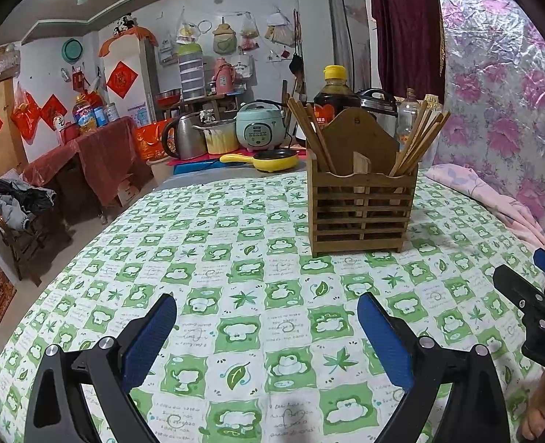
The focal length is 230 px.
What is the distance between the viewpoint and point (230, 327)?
21.1cm

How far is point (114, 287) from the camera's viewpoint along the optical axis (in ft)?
0.855

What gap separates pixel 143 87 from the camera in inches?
68.79

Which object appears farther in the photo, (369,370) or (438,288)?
(438,288)

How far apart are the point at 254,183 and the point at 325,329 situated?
0.451 meters

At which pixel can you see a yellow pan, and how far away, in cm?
[267, 161], 68.6 cm

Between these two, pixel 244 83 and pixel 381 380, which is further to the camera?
pixel 244 83

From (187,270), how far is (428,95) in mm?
861

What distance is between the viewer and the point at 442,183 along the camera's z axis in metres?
0.523

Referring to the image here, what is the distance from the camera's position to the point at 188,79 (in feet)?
5.663

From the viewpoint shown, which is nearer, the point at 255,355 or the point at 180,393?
the point at 180,393

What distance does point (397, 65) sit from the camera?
76.2cm

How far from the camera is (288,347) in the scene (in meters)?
0.188

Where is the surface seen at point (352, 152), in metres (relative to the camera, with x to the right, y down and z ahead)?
(0.115, -0.100, 0.299)

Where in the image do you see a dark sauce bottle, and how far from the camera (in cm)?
[334,96], 28.4 cm

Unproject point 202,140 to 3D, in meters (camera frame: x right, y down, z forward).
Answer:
(-0.332, -0.388, 0.993)

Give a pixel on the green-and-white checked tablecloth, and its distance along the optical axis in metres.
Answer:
[252, 313], 0.227 metres

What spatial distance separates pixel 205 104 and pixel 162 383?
7.386 feet

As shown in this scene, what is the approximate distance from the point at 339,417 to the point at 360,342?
8.0 cm

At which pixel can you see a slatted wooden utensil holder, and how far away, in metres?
(362, 212), 0.278 metres

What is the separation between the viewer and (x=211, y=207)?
0.481 meters
